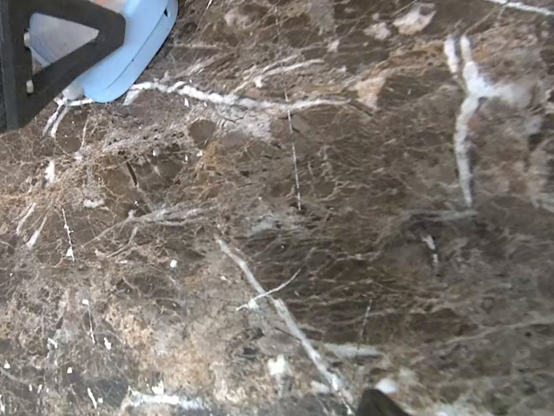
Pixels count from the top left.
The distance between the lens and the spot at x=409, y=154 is 195 mm.
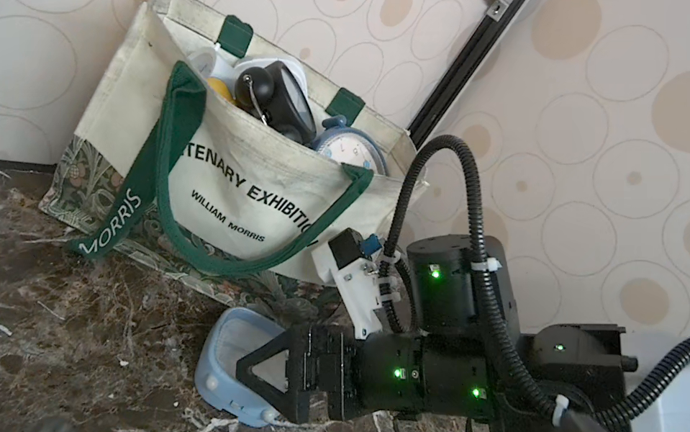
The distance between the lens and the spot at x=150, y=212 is 458 mm.
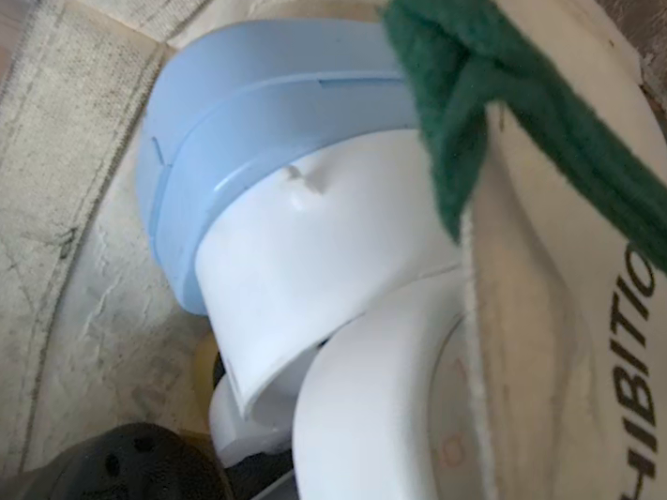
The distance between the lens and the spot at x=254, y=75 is 168 mm.
